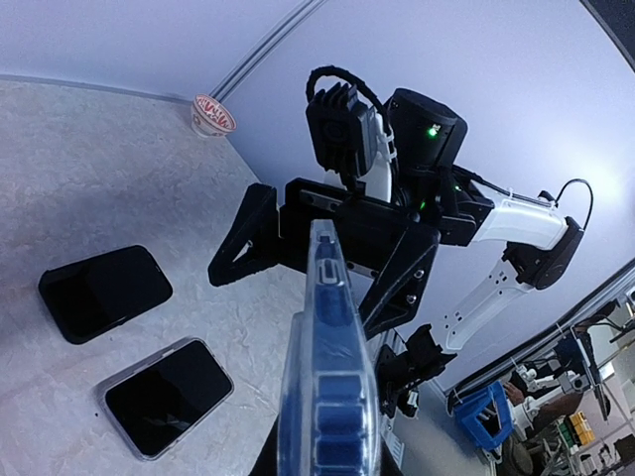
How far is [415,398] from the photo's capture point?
683mm

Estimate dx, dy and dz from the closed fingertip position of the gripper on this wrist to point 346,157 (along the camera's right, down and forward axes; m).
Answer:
(0.015, -0.099, 0.108)

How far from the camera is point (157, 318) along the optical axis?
0.350m

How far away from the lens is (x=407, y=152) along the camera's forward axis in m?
0.280

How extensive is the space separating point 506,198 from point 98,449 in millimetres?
471

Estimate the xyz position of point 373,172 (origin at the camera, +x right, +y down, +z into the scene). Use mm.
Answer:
(37, -45, 231)

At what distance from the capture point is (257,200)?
236mm

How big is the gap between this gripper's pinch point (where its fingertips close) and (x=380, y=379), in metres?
0.594

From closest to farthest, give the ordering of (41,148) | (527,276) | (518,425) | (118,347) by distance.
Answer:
(118,347)
(41,148)
(527,276)
(518,425)

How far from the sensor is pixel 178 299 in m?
0.392

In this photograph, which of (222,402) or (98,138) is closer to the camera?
(222,402)

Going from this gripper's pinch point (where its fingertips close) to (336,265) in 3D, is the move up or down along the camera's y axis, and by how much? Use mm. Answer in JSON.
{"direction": "up", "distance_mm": 44}

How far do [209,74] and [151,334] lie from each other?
0.689 metres

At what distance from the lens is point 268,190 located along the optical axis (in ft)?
0.792

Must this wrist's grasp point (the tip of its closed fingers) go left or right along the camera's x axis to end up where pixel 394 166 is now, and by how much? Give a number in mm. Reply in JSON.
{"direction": "right", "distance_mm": 49}

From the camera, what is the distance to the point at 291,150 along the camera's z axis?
2.798ft

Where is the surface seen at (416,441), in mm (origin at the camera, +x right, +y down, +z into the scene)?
(189, 394, 584)

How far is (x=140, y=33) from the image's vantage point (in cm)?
49.8

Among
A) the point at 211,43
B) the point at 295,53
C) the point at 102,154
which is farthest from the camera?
the point at 295,53

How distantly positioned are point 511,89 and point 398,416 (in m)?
0.738

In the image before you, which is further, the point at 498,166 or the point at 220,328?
the point at 498,166

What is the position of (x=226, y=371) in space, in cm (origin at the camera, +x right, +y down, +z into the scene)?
(-10.7, 15.5, 38.0)

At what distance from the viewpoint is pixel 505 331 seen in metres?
0.775

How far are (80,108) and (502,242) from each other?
0.891 m

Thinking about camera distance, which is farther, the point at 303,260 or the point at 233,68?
the point at 233,68

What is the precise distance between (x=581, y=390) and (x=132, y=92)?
53.61 inches

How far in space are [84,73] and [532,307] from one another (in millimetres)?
1083
